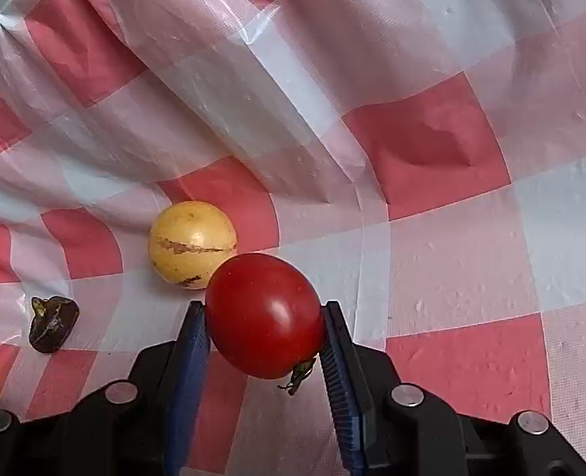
- the red tomato seen at (265, 315) distance from the spot at (196, 322): 18 millimeters.
- can see the dark brown fruit: YES.
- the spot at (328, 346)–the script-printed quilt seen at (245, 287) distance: Not in frame.
